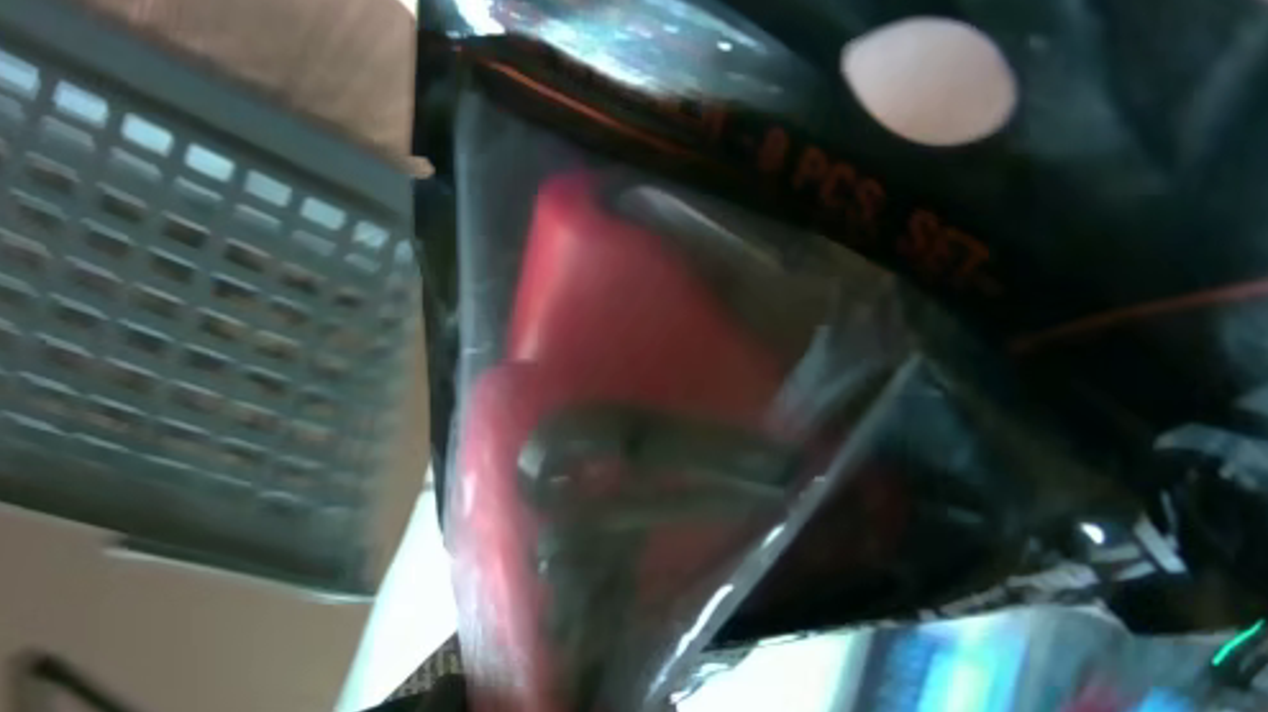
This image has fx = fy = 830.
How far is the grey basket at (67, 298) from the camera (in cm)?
46.6
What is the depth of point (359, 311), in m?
0.531
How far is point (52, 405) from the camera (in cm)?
44.5
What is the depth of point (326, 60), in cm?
42.8
